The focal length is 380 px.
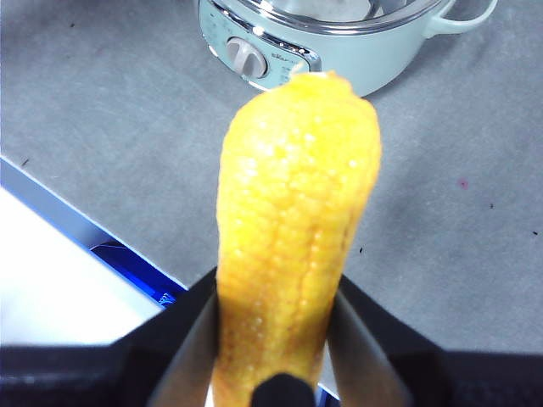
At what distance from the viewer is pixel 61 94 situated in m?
0.403

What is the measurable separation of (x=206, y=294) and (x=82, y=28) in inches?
16.85

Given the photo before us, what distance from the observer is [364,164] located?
92 mm

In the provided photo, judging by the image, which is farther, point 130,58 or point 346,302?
point 130,58

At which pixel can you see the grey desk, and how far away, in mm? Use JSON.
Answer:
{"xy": [110, 127], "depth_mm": 400}

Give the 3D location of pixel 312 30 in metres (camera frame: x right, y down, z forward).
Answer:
(0.025, -0.128, 0.285)

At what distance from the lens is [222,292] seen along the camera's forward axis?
10.5 cm

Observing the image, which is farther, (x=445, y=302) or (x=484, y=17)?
(x=445, y=302)

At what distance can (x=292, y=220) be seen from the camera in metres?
0.090

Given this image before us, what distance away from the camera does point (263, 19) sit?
0.288 m

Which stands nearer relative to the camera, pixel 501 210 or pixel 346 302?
pixel 346 302

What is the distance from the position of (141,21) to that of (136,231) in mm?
234

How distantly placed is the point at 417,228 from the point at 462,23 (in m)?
0.193

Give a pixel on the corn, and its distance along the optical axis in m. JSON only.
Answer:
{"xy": [293, 229], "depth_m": 0.091}

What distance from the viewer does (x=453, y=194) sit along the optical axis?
40.7cm

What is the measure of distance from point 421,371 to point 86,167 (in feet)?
1.301

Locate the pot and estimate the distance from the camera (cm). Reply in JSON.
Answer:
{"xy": [339, 58], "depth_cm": 31.4}

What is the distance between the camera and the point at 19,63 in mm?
407

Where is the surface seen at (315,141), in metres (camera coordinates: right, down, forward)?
(0.008, -0.014, 0.087)

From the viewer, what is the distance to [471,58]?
0.441 m
